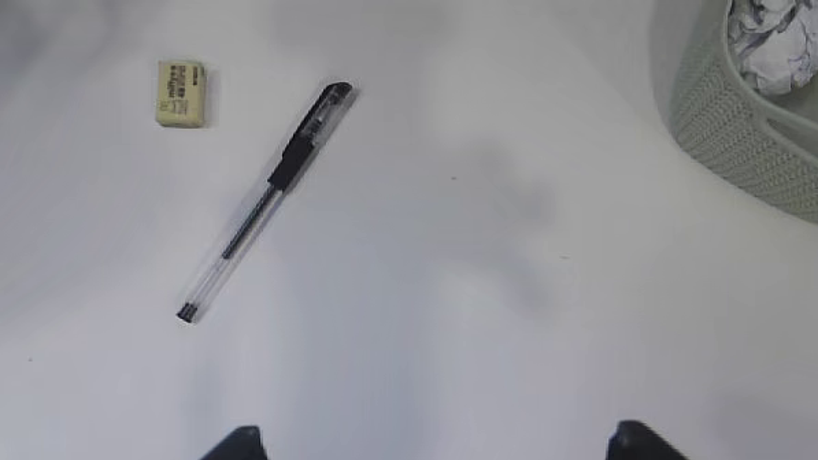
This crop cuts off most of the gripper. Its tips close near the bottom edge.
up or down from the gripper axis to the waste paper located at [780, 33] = Up.
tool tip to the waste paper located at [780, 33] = 12.5 inches.
